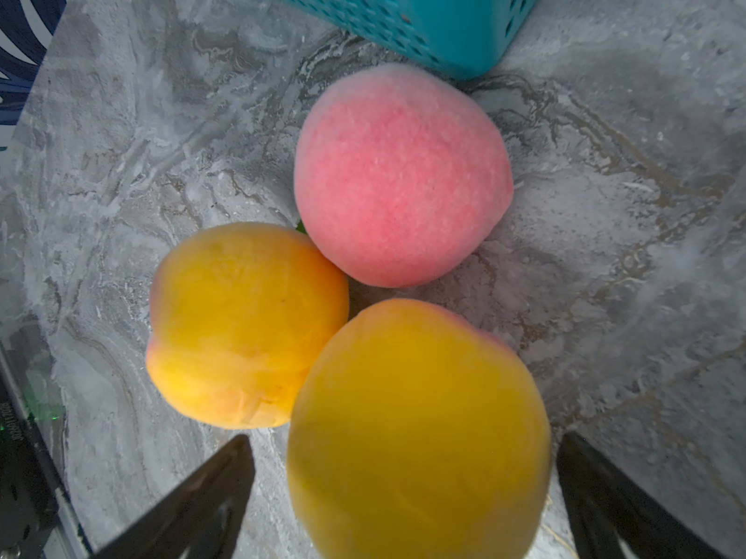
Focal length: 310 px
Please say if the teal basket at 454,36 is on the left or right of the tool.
Looks like right.
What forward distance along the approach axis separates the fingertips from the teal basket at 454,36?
Roughly 8.3 cm ahead of the tips.
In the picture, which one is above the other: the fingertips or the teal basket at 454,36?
In the picture, the teal basket at 454,36 is above the fingertips.
